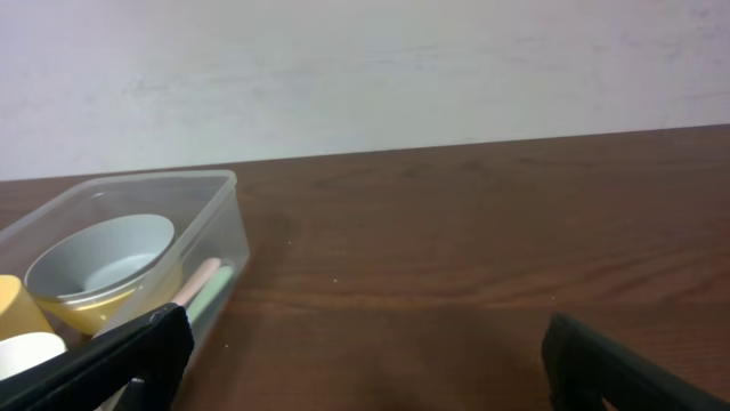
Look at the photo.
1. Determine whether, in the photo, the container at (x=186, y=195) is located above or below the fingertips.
above
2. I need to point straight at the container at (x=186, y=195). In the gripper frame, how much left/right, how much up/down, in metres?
0.186 m to the left, then 0.082 m down
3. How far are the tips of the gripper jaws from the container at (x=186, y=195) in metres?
0.348 m
